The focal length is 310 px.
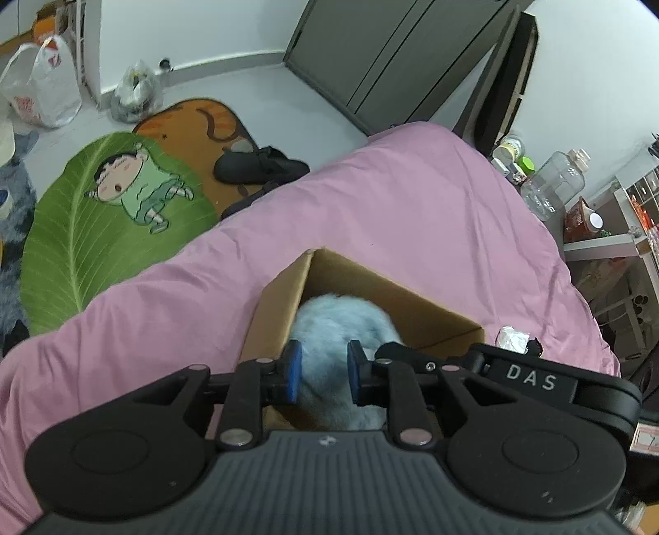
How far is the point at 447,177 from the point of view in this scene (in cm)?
44.5

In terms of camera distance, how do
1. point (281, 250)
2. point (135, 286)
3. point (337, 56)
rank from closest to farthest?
point (135, 286), point (281, 250), point (337, 56)

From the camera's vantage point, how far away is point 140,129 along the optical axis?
2.585 ft

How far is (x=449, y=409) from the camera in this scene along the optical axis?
0.08 m

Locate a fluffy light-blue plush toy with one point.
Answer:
(341, 324)

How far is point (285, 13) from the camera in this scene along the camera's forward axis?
0.97 metres

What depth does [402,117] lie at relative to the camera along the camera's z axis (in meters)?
1.10

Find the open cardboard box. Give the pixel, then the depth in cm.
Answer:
(284,296), 16.9 cm

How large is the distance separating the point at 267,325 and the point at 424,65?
1164 mm

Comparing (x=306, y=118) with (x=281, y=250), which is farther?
(x=306, y=118)

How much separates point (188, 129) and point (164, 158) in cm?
16.1

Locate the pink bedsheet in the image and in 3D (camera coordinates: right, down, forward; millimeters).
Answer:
[412,214], at (112, -79, 383)

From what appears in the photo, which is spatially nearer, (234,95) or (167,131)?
(167,131)

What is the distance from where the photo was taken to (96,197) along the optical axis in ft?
2.12

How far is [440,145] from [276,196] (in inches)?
13.21

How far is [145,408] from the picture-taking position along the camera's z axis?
0.205 feet

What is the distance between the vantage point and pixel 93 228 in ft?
2.02

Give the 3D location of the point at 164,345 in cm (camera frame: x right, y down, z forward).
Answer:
(-12.1, 5.2, 20.4)

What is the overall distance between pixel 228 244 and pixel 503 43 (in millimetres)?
691

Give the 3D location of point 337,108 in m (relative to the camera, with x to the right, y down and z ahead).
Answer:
(0.050, -0.755, 1.249)
